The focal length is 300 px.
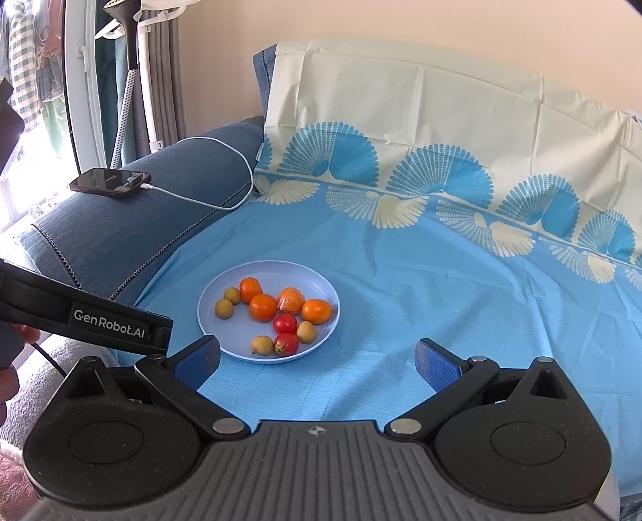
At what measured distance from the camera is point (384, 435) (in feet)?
0.184

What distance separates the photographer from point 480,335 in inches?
15.77

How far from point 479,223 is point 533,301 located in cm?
26.3

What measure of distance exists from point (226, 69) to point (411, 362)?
1.093 metres

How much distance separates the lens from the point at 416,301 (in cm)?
46.3

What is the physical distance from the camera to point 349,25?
681 mm

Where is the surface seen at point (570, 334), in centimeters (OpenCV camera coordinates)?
(44.8, 11.6, 38.3)

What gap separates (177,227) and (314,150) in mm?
420

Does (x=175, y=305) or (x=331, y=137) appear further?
(x=331, y=137)

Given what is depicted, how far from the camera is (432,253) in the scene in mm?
569

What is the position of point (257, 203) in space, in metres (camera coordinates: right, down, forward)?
(-0.147, -0.160, 0.712)

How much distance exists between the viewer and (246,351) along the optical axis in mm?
369

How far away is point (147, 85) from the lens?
70.3cm

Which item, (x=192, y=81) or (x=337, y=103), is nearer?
(x=337, y=103)

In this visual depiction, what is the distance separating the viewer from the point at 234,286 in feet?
1.494

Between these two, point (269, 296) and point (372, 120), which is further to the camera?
point (372, 120)

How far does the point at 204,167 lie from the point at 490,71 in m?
0.733

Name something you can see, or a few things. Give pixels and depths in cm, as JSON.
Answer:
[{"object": "phone", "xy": [110, 182], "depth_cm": 40.5}, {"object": "pale blue plate", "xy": [317, 281], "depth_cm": 46.7}, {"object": "backrest", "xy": [441, 120], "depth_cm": 63.6}]
